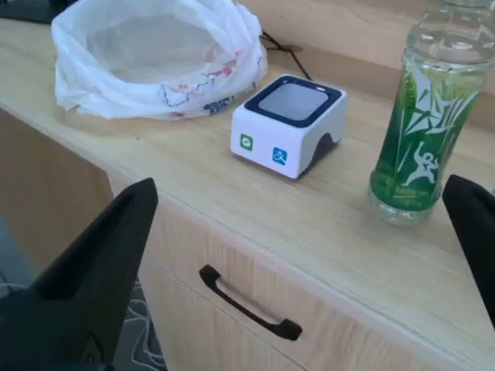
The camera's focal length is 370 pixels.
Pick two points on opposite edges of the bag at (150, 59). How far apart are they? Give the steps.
True size: about 30.8 cm
Edge pixels: (57, 59), (266, 59)
Size in the image = 266 - 57 = 209 px
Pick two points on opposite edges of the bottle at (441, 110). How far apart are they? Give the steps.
True size: about 5.9 cm
Edge pixels: (398, 93), (465, 120)
Size in the image = sqrt((465 - 398)^2 + (120 - 93)^2) = 72 px
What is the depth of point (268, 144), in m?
0.417
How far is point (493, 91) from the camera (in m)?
0.605
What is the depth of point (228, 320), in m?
0.485
